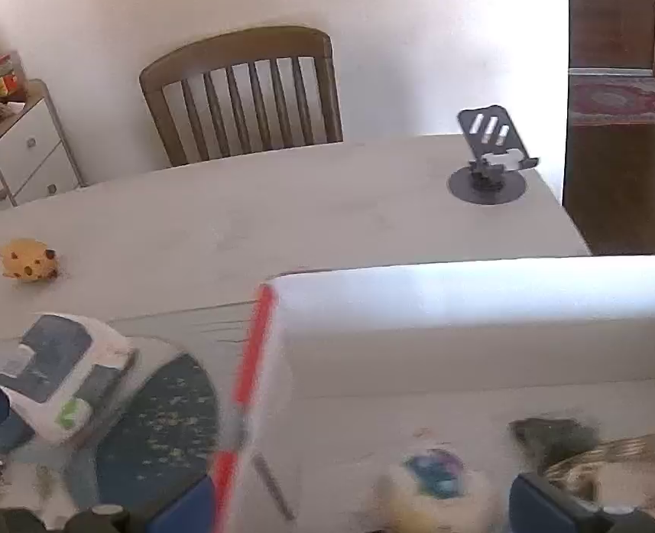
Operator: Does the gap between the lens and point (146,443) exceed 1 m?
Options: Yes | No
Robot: No
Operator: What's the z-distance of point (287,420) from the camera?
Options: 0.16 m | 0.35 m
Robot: 0.35 m
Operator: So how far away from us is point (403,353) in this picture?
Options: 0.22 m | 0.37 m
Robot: 0.37 m
